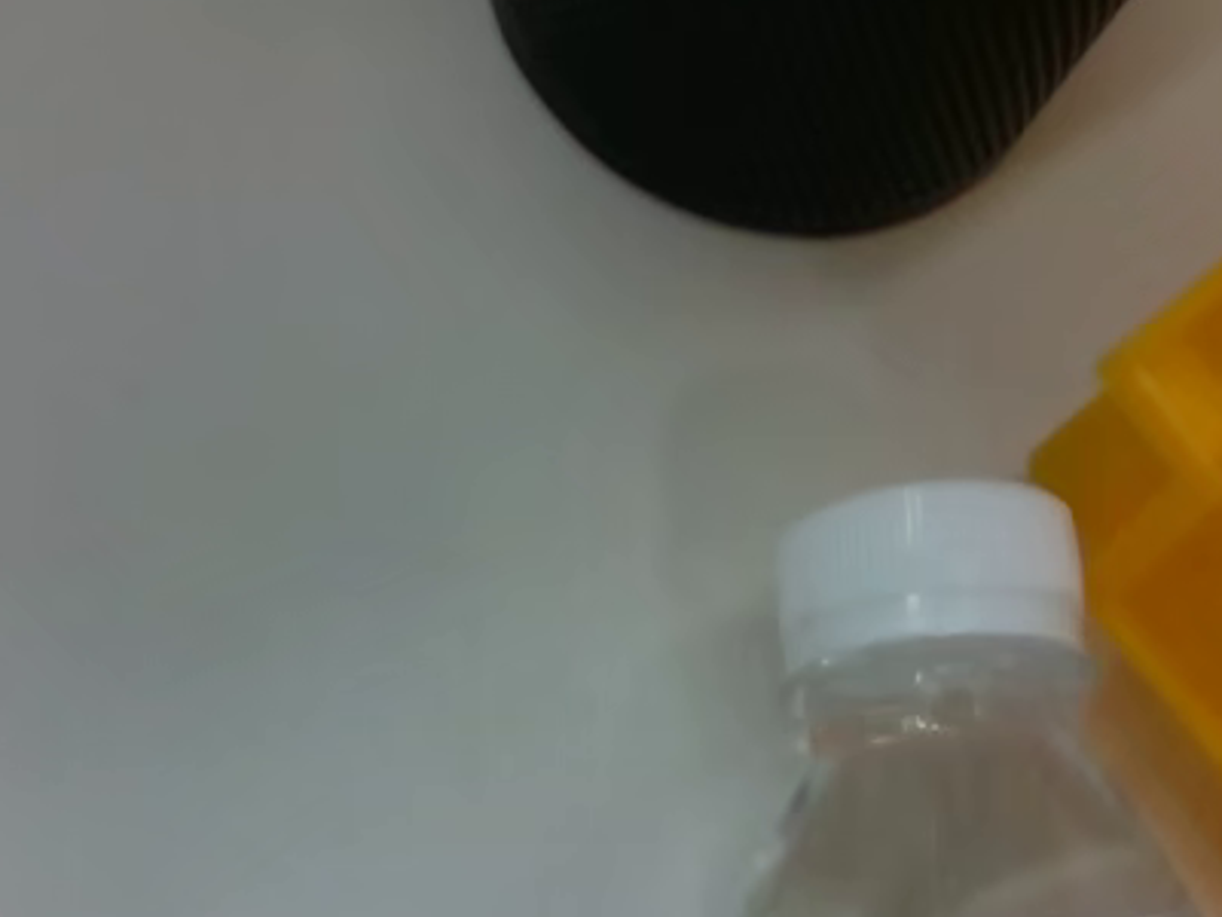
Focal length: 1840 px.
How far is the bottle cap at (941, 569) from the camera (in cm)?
18.6
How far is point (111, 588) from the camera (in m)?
0.212
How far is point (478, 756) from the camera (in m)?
0.215
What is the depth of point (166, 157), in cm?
22.6
